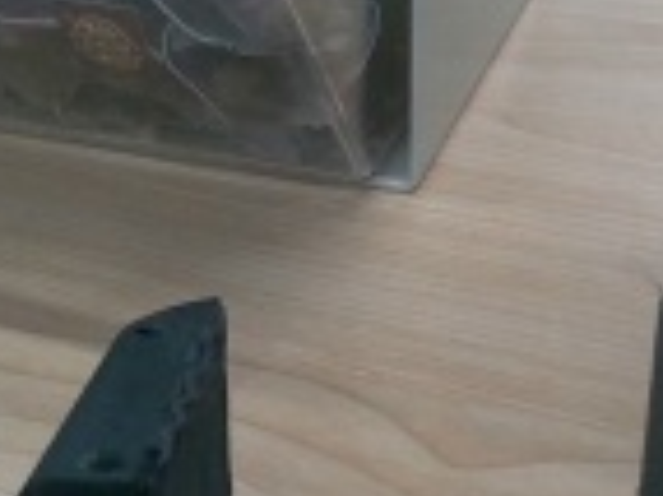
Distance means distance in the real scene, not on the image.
Q: What distance separates the spot at pixel (326, 20) from the spot at pixel (540, 164)? A rough figure will do.
A: Approx. 0.07 m
Q: Range to the spot at pixel (540, 164)? A rough figure will do.
A: Approx. 0.24 m
Q: How far away from the viewer does the spot at pixel (48, 173) sit? A rough figure will do.
A: Approx. 0.26 m
Q: Estimate how far the spot at pixel (25, 451) lies from the spot at pixel (48, 173) in the physical scene. A rough figure will do.
A: Approx. 0.09 m
Q: What distance is there between the spot at pixel (299, 479) and the spot at pixel (595, 410)? A rough figure will do.
A: Approx. 0.05 m
Q: How far is the spot at pixel (479, 159) from where the picture was taken? A rough figure will do.
A: Approx. 0.24 m
Q: What is the depth value of the spot at pixel (25, 451)? A rough figure will do.
A: Approx. 0.19 m
